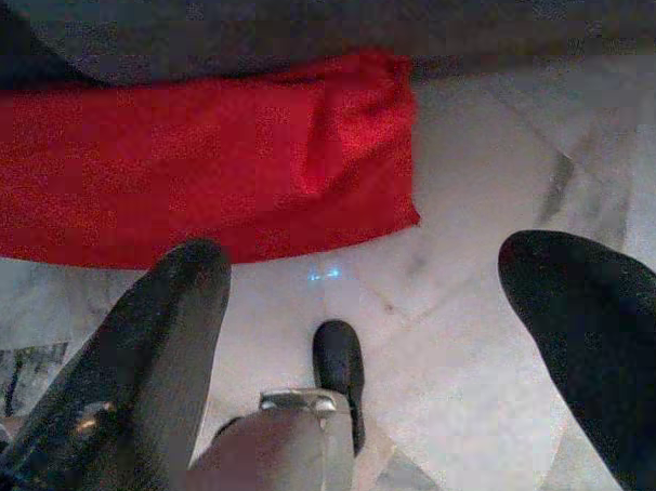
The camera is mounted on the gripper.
closest to lens, pixel (539, 104) or pixel (275, 23) - Pixel (275, 23).
pixel (101, 37) z distance from camera - 29.9 cm.
front-most of pixel (650, 163), pixel (630, 466) - Pixel (630, 466).
